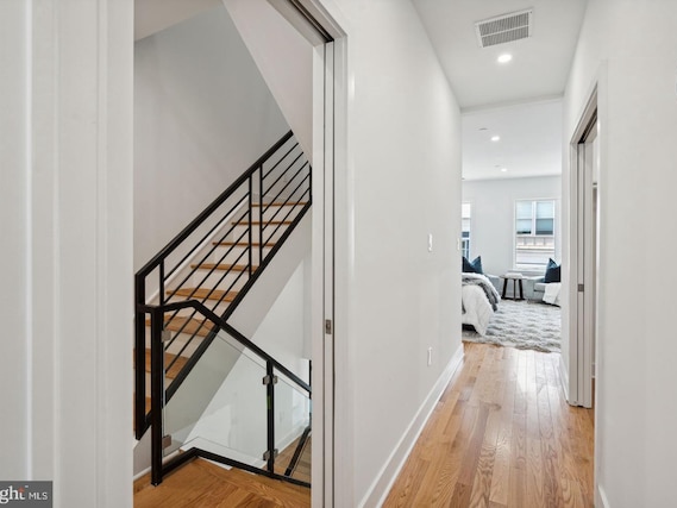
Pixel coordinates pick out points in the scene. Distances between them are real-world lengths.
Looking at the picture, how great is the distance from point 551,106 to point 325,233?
160 inches

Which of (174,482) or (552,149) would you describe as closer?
(174,482)

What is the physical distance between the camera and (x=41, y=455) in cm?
56

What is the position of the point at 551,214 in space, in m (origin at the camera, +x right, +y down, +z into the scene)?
(4.77, -0.88, 8.47)

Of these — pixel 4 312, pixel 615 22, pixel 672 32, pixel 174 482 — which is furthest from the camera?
pixel 174 482

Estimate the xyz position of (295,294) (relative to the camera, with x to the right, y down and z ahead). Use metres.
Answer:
(-0.48, 0.46, 4.38)

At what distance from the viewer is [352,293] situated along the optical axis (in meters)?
1.52

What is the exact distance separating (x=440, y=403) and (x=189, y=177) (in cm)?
288

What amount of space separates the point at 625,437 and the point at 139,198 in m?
3.32

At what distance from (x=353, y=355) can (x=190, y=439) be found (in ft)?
4.53

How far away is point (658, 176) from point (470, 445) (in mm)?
1846

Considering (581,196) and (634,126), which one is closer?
(634,126)

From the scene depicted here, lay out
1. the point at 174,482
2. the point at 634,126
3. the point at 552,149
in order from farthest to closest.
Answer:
1. the point at 552,149
2. the point at 174,482
3. the point at 634,126

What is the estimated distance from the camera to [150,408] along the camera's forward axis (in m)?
2.15

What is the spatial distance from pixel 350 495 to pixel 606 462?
43.2 inches

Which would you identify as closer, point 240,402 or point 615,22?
point 615,22

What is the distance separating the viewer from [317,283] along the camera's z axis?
1.54 meters

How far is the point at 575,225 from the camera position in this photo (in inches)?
114

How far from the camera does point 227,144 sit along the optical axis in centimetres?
397

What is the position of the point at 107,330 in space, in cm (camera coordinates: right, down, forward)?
(-38, 13, 65)

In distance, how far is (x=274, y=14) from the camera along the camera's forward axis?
6.78ft

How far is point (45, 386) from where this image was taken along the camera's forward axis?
564mm

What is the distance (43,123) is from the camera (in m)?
0.55
